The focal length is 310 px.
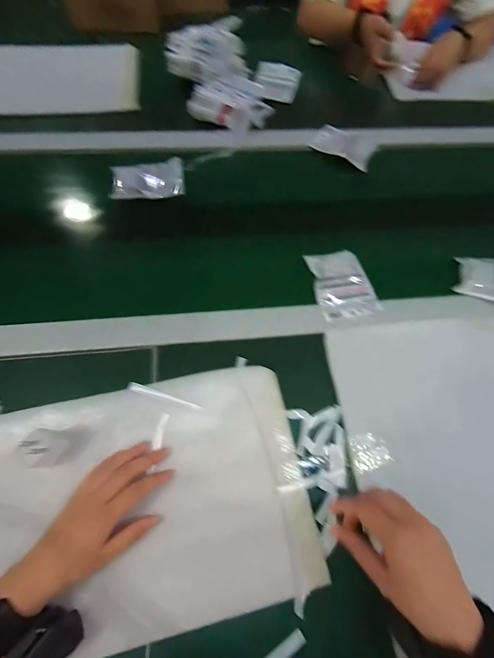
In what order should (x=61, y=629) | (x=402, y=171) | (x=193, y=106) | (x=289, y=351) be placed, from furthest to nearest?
(x=402, y=171), (x=193, y=106), (x=289, y=351), (x=61, y=629)

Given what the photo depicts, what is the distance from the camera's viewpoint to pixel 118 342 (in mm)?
502

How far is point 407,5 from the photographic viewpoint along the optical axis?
33.92 inches

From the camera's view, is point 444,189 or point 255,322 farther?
point 444,189

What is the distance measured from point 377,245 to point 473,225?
7.95 inches

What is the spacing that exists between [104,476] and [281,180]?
2.434 ft

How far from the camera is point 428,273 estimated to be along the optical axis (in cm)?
74.3

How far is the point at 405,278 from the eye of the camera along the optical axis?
2.545 feet

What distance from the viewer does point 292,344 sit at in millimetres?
484

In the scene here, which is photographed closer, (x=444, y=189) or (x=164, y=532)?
(x=164, y=532)

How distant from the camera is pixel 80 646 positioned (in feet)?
0.996

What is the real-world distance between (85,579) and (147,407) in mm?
181

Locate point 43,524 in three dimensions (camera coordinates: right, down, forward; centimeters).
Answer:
(-23.8, 22.8, 35.9)

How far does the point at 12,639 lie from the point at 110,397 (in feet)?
0.773

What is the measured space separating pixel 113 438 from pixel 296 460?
0.776 feet

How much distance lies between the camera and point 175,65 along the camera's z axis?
694mm

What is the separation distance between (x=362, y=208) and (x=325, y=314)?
1.463ft

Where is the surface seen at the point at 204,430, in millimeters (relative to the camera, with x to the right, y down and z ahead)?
(-56, 134, 407)

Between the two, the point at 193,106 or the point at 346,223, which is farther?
the point at 346,223

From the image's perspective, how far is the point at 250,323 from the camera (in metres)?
0.491

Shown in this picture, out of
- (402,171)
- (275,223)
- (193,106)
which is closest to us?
(275,223)

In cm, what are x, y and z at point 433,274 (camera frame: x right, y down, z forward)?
(44.6, -13.1, 73.5)

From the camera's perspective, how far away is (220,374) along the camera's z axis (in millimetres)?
426
